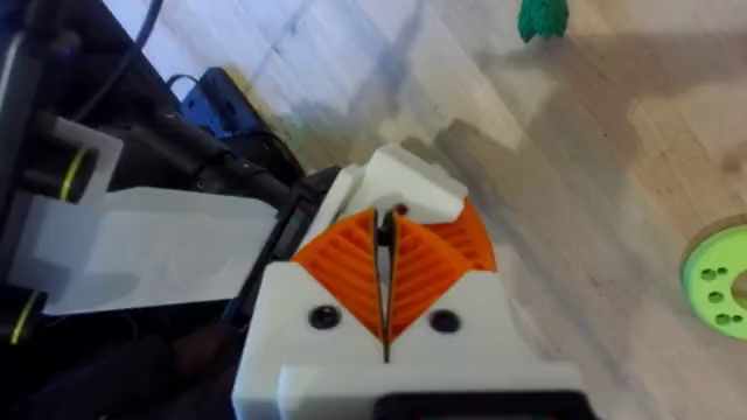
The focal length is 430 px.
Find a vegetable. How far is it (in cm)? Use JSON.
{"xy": [543, 18], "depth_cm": 30.0}
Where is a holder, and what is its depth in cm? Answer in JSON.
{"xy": [698, 287], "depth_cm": 31.9}
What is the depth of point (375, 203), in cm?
22.1
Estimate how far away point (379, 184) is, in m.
0.22
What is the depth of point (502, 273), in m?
0.39
